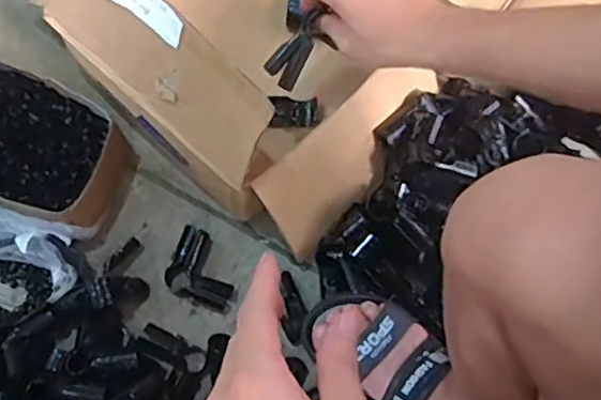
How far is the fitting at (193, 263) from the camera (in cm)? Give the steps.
Edges: (167, 267), (234, 296)
Actual size ≈ 8.9 cm
Size in the image = √((234 − 167)² + (296 − 267)²) = 73 px
Focal length ≈ 670 px
Depth = focal length × actual size ÷ size in the image = 670 × 8.9 ÷ 73 = 81.7 cm
